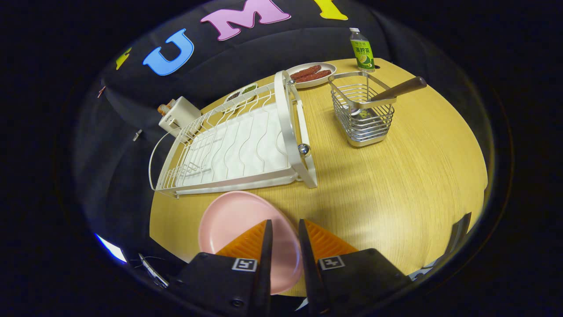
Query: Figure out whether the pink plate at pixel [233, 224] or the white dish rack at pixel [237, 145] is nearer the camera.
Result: The pink plate.
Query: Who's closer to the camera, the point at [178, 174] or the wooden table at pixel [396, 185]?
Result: The wooden table at pixel [396, 185].
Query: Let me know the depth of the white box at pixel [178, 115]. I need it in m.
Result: 0.401 m.
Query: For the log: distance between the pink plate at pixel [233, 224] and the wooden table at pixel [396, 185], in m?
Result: 0.260 m.
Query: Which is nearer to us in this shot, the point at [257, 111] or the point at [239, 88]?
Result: The point at [257, 111].
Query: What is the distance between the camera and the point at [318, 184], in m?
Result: 0.208 m.
